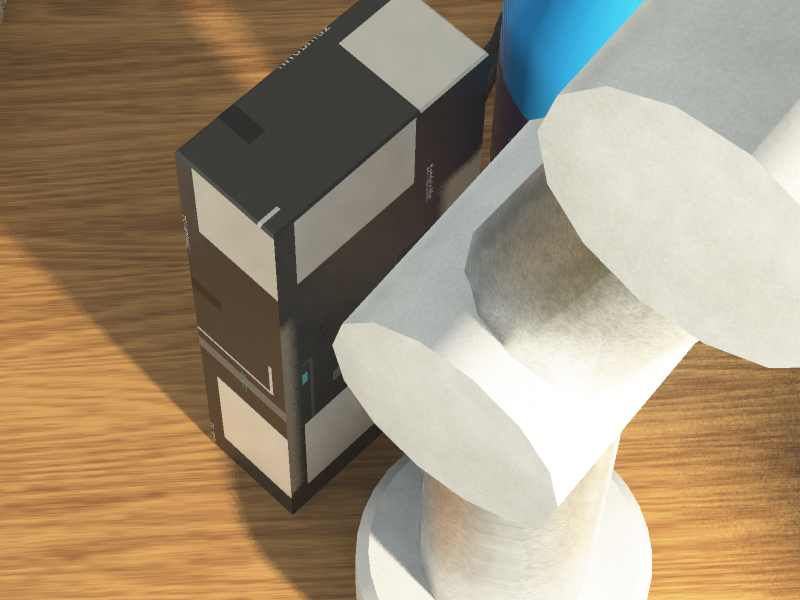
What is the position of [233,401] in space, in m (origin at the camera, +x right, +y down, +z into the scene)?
(-0.052, 0.032, 0.738)

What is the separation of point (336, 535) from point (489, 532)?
0.13 metres

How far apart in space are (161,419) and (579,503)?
19.4 centimetres

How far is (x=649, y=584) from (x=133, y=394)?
0.19 metres

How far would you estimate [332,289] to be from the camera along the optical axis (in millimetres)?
669

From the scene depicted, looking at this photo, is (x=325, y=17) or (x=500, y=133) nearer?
(x=500, y=133)

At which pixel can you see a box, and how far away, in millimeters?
(320,225), 632 millimeters

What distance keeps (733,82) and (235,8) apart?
1.581ft

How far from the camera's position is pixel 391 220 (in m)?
0.67

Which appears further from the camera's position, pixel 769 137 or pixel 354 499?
pixel 354 499

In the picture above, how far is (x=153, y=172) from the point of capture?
0.84 meters

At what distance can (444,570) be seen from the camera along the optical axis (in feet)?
2.29

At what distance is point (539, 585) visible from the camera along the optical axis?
69.0 cm

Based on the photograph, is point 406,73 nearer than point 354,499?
Yes

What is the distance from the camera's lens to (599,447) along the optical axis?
22.69 inches

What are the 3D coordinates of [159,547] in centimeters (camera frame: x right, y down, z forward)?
(-7.8, 8.1, 76.9)

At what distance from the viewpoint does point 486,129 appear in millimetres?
847

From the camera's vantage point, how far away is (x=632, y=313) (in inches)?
19.76
